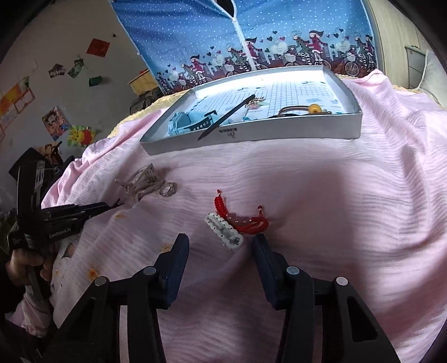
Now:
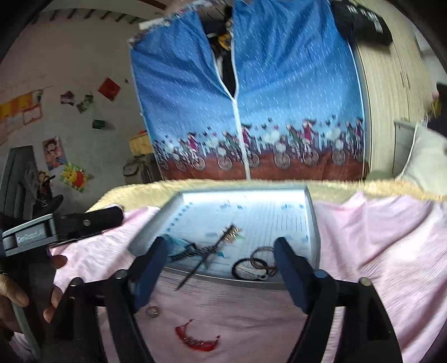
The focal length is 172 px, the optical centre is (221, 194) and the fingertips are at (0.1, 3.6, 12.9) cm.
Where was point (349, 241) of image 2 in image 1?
[381, 101]
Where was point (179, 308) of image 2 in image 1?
[205, 175]
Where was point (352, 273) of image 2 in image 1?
[395, 120]
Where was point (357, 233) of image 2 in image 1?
[387, 96]
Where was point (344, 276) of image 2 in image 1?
[388, 126]
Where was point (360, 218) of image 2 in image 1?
[386, 86]
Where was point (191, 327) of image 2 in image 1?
[229, 197]
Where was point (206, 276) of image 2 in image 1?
[234, 124]
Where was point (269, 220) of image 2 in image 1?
[292, 91]
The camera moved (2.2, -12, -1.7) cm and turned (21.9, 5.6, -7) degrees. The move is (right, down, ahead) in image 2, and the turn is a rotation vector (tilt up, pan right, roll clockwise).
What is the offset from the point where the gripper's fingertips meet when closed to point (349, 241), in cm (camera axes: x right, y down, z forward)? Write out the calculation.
Same point in image 1: (381, 101)
Lens distortion: too large to triangulate
Estimated depth ≈ 21.0 cm
Right of the camera ≈ 20.6 cm
Down from the camera ≈ 7.5 cm
From the fingertips = (right, down, depth) - fingertips = (20.6, 7.5, 21.0) - (0.1, 3.6, 12.9) = (20.5, 3.9, 8.1) cm
Would closing now pinch that exact spot? no
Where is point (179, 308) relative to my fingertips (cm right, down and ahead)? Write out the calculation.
Same point in image 1: (205, 175)
Lens distortion: too large to triangulate
Estimated depth ≈ 20.8 cm
Right of the camera ≈ -6.2 cm
Down from the camera ≈ 16.8 cm
From the fingertips = (right, down, depth) - fingertips = (-6.2, 16.8, 20.8) - (0.1, 3.6, 12.9) = (-6.3, 13.2, 7.9) cm
Would closing now pinch that exact spot? no
